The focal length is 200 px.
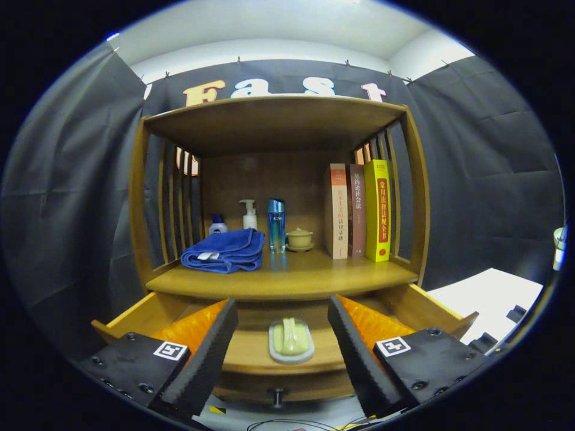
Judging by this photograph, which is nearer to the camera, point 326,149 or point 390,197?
point 390,197

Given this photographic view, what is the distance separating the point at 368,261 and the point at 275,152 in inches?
20.54

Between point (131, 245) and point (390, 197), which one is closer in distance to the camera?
point (390, 197)

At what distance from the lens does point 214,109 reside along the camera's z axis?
0.333 meters

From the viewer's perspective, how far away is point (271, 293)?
1.028ft

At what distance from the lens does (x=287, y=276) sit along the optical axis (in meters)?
0.397

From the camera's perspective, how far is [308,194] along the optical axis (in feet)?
2.275

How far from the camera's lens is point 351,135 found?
51.7 centimetres

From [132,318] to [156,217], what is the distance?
0.954 meters

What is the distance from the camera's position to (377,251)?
1.467ft

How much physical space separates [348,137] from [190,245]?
0.632 m

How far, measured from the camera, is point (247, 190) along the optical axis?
68.7 centimetres

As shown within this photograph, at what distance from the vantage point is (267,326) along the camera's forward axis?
0.351m

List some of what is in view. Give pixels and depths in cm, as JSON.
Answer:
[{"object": "lidded cup", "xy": [300, 238], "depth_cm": 60.3}, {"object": "folded blue towel", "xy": [226, 250], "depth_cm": 44.0}, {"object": "small bottle", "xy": [217, 225], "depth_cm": 64.2}, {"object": "countertop", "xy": [286, 276], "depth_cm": 39.4}, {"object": "wooden drawer", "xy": [417, 308], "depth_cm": 27.5}, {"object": "light oval dish", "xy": [291, 340], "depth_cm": 26.7}]

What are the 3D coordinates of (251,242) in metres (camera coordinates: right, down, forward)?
(-0.092, 0.080, 0.496)

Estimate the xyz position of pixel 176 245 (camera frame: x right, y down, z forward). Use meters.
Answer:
(-0.305, 0.091, 0.473)

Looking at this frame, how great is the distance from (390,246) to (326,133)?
0.394 meters

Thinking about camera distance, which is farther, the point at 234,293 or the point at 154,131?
the point at 154,131
